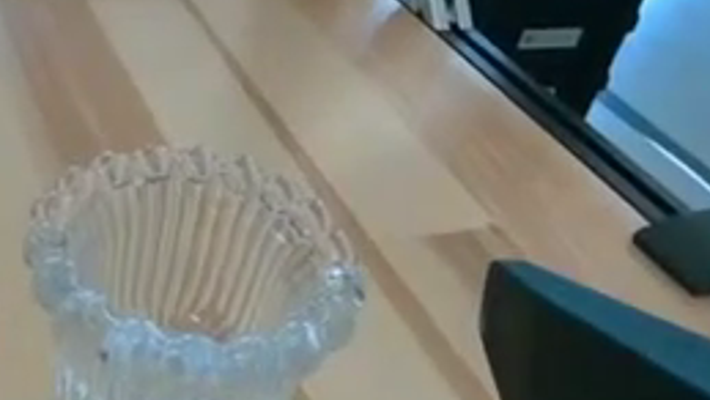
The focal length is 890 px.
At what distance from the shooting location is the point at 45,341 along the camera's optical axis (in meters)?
0.203

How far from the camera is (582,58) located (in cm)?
60.9

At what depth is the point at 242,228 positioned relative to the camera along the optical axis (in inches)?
4.46

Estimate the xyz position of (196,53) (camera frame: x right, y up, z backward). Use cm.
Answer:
(-6.1, 5.6, -33.6)

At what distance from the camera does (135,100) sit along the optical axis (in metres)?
0.298

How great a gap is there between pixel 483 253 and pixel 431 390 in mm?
62

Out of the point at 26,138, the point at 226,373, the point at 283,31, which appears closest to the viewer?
the point at 226,373

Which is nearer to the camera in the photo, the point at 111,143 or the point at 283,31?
the point at 111,143

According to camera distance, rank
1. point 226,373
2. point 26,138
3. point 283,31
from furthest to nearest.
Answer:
1. point 283,31
2. point 26,138
3. point 226,373

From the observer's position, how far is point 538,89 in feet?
1.232

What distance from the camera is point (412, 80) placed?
0.357 m

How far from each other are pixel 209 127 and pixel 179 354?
209 millimetres

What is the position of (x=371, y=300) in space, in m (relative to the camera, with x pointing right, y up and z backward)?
(0.003, -0.027, -0.247)

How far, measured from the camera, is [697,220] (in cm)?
30.5

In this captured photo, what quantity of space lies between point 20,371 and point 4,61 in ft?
0.473

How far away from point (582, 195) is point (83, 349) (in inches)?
9.63

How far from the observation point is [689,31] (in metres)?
2.848

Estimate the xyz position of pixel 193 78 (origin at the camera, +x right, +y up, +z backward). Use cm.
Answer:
(-5.9, 4.5, -32.0)

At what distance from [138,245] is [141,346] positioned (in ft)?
0.069

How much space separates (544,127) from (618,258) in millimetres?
76

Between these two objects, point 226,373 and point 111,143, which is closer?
point 226,373

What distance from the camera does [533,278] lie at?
10.6 cm

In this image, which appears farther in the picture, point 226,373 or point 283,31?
point 283,31
